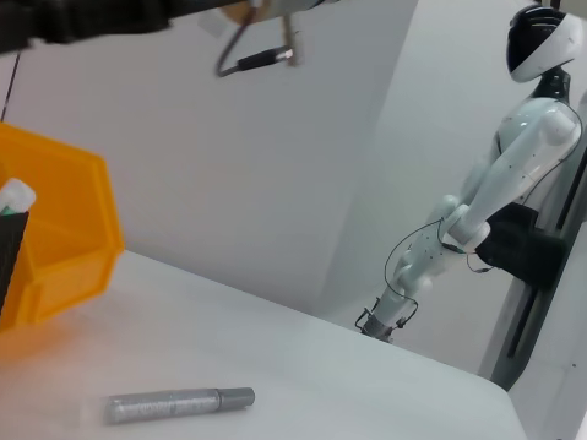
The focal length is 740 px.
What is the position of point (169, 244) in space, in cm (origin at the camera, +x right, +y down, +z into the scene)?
(-13.7, 2.7, 82.2)

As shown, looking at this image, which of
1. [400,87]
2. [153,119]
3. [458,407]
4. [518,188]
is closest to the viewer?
[458,407]

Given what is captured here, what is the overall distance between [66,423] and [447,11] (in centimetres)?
222.3

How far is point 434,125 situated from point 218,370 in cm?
201.3

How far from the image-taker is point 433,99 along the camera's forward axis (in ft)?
7.968

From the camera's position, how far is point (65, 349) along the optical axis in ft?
1.599

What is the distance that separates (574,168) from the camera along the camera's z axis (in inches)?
75.70

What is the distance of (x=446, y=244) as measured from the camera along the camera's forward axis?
183.5 centimetres

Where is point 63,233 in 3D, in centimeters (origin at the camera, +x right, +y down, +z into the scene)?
(-16.9, 1.0, 54.5)

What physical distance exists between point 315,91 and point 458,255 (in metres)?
1.132

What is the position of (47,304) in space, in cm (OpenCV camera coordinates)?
(-14.9, 5.1, 44.8)

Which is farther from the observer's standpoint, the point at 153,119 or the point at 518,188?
the point at 518,188

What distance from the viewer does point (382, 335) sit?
195.7 cm

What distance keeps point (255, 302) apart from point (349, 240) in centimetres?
176.4

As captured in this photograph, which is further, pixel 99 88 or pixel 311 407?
pixel 99 88

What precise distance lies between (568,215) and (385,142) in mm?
705

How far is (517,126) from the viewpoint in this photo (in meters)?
1.917

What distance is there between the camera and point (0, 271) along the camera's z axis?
1.138 feet

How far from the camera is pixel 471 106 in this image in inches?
95.67

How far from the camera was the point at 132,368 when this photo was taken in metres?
0.493

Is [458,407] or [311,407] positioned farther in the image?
[458,407]

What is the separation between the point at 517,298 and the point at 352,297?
0.657m

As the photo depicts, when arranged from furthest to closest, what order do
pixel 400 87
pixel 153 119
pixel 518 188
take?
1. pixel 400 87
2. pixel 518 188
3. pixel 153 119
